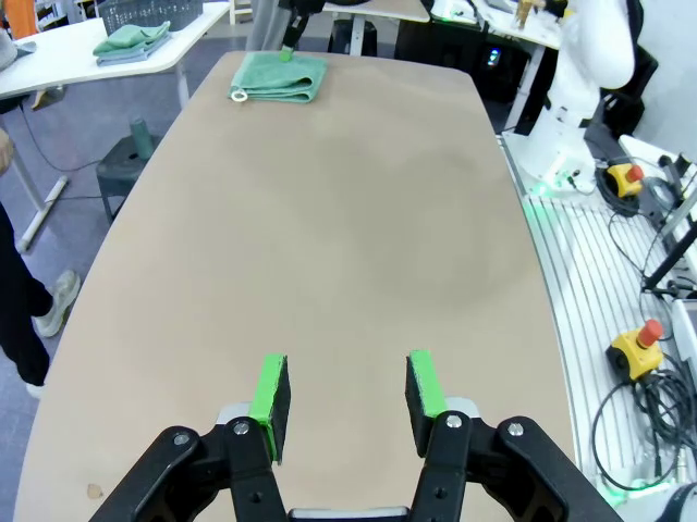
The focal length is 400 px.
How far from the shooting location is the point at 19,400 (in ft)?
3.57

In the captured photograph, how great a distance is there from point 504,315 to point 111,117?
8.723 ft

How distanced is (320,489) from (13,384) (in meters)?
1.55

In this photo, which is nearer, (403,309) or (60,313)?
(403,309)

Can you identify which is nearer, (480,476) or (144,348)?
(480,476)

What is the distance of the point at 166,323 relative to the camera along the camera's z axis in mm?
410

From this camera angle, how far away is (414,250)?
1.644ft

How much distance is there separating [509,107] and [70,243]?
2.64m

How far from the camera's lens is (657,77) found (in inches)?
79.18

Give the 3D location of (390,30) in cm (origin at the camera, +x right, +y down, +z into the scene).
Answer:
(35.1, -190.5, 276.0)

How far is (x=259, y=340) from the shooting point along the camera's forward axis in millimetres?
409

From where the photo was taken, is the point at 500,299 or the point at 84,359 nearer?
the point at 84,359

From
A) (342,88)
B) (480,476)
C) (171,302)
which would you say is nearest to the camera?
(480,476)

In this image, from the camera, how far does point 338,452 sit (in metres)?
0.35

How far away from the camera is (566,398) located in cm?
39.0

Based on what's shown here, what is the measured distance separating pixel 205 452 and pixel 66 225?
2042 mm

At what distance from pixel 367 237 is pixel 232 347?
0.721 feet

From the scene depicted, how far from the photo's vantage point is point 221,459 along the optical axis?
96 mm

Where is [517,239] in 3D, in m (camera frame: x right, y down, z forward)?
(0.246, -0.041, 0.531)

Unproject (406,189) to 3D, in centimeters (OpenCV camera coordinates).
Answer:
(8.8, -11.6, 57.0)

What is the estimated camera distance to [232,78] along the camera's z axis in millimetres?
752

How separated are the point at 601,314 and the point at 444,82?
59.6cm

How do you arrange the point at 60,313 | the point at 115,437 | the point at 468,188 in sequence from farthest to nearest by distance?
1. the point at 60,313
2. the point at 468,188
3. the point at 115,437
